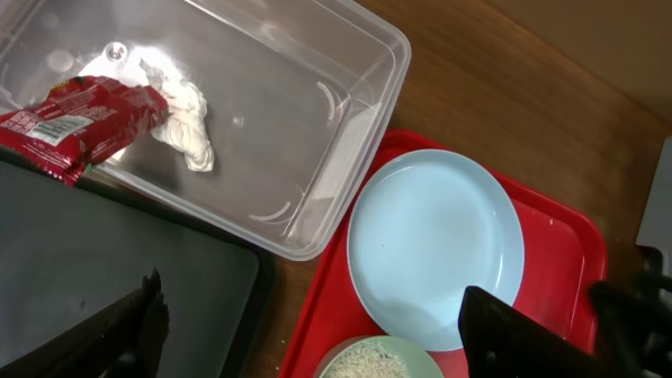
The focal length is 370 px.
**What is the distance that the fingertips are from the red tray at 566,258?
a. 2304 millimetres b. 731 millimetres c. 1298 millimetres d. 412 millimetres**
d

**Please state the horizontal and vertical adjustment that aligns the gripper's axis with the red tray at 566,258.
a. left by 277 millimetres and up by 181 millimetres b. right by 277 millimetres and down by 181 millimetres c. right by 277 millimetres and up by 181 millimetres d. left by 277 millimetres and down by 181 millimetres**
b

